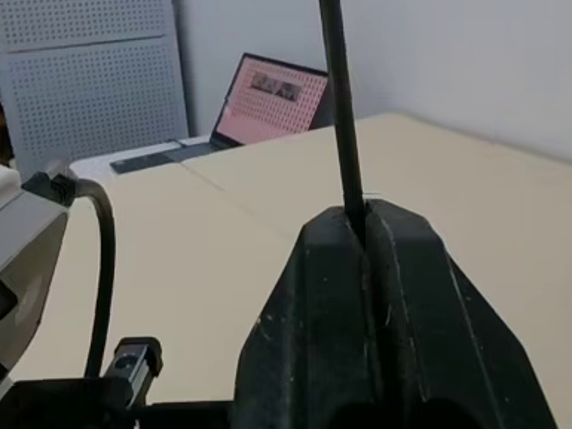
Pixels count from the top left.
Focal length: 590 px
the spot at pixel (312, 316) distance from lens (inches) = 3
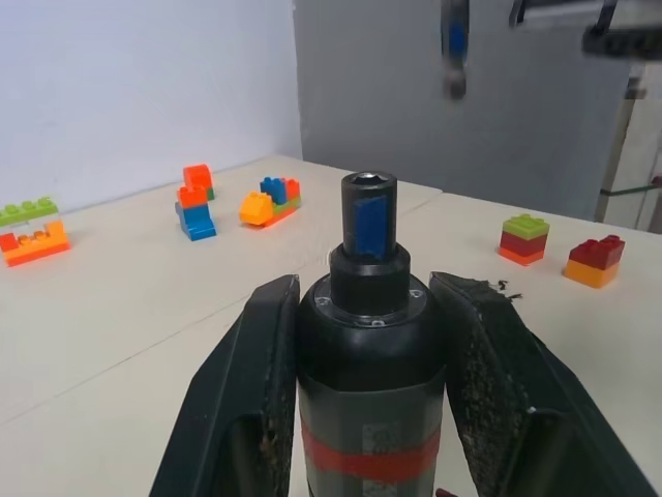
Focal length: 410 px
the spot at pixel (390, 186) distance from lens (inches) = 3
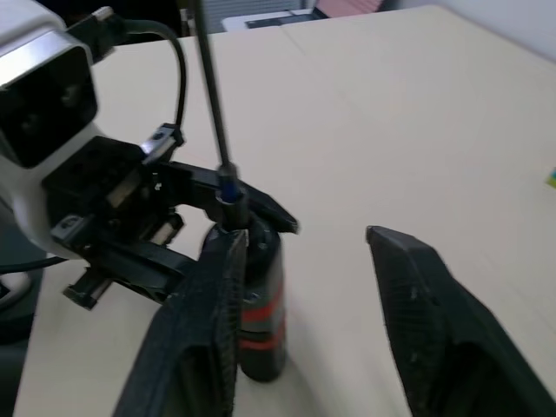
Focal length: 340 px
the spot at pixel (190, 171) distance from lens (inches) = 6
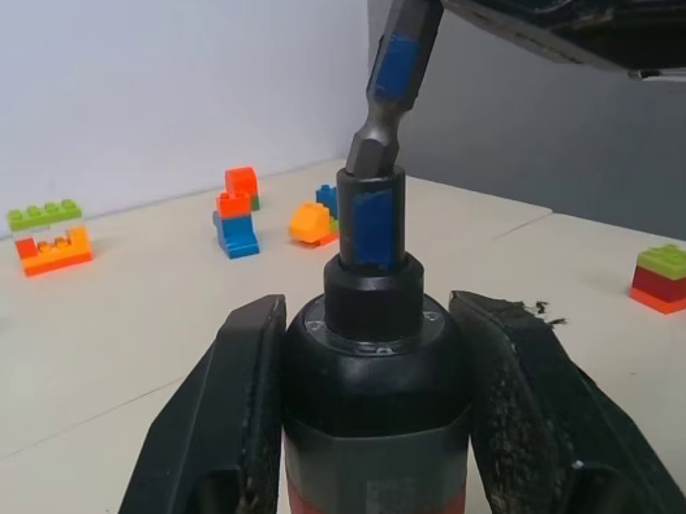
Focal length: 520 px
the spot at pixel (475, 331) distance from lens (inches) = 3
